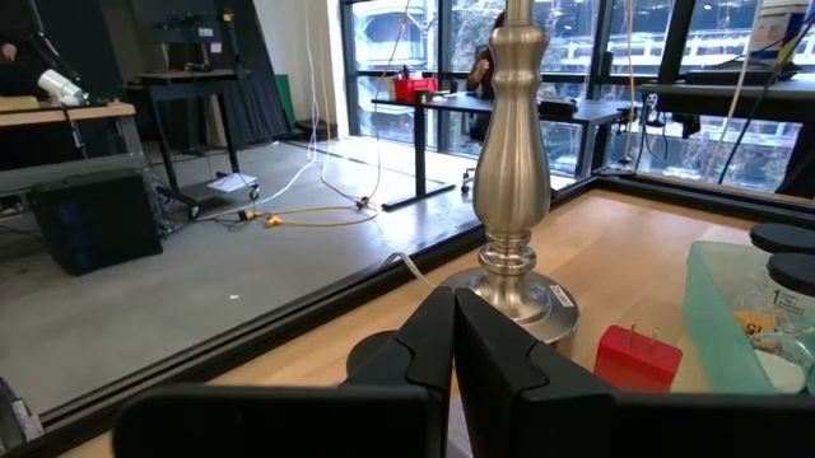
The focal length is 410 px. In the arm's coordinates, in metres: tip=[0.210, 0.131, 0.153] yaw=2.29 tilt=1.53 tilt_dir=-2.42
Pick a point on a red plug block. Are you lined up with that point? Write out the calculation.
Red plug block: at (638, 361)
Where the gripper would land if lowered vertically: below the picture
Error right in the picture ≈ 0.137 m
Error up in the picture ≈ 0.120 m
Picture right, in the arm's axes = (cos(yaw), sin(yaw)) = (cos(2.29), sin(2.29)) = (-0.659, 0.752)
Picture up, in the arm's axes = (-sin(yaw), cos(yaw)) = (-0.752, -0.659)
Move = error right · picture right + error up · picture up = 0.137 · (-0.659, 0.752) + 0.120 · (-0.752, -0.659) = (-0.181, 0.024) m
Target = tip + move = (0.210, 0.131) + (-0.181, 0.024) = (0.029, 0.155) m
Length of the move = √((-0.181)² + 0.024²) = 0.183 m
Lined up (within 0.02 m)? 0.183 ≥ 0.02, so no
